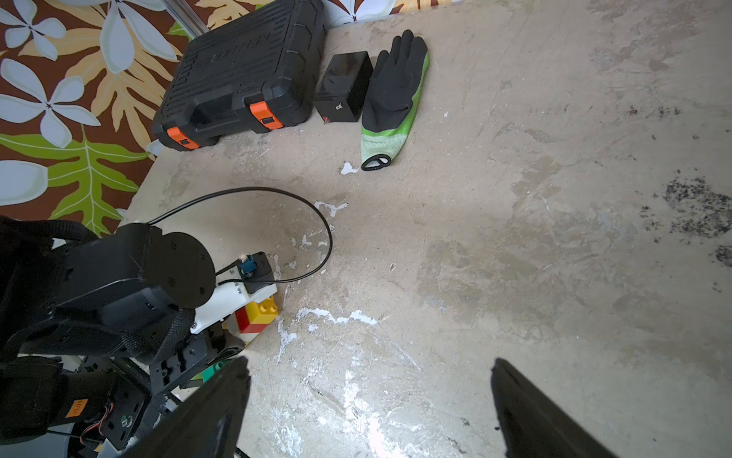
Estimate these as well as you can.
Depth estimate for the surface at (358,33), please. Roughly 52.7 cm from the viewpoint.
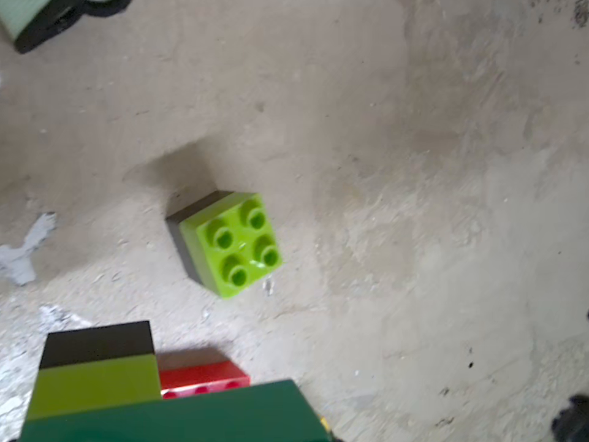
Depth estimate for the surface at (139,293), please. Roughly 18.3 cm from the viewpoint.
